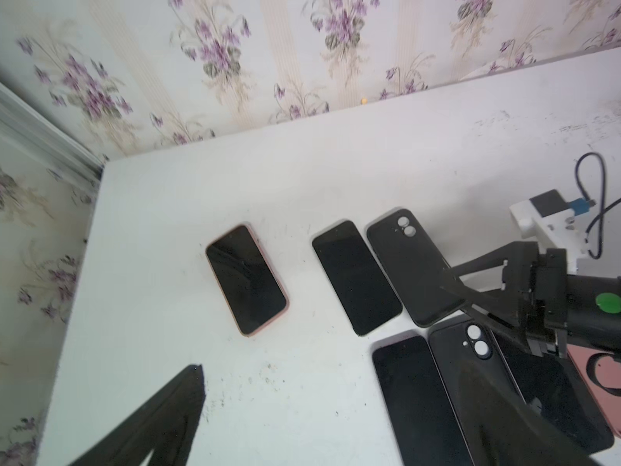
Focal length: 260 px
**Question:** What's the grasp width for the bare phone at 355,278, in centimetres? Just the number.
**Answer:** 6.9

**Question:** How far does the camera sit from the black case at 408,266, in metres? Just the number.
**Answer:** 0.365

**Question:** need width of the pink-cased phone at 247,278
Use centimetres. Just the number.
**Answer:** 7.2

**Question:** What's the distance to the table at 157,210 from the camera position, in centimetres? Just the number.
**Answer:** 45.3

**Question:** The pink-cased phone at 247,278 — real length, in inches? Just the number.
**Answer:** 5.8

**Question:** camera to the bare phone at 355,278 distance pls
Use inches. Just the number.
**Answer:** 14.3

